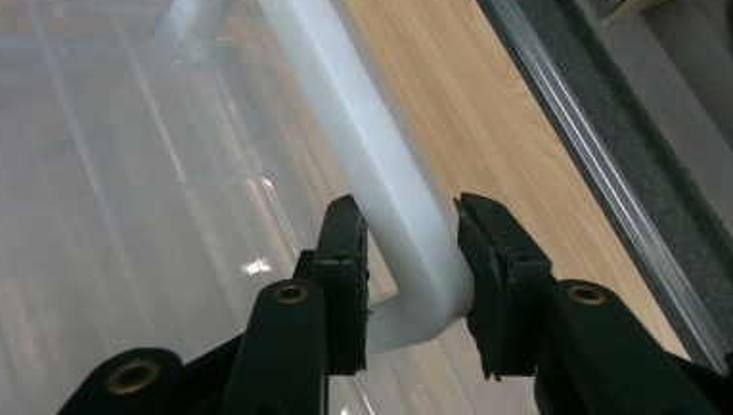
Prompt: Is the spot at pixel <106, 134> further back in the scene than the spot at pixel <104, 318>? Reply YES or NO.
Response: YES.

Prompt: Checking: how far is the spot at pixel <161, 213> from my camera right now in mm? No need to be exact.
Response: 306 mm.

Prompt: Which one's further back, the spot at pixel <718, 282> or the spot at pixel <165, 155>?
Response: The spot at pixel <718, 282>.

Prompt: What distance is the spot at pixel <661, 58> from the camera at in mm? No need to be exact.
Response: 1267 mm.

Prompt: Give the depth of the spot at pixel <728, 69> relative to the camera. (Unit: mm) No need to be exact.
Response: 1303 mm.

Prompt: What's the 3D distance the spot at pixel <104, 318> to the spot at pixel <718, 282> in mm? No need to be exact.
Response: 1406 mm.

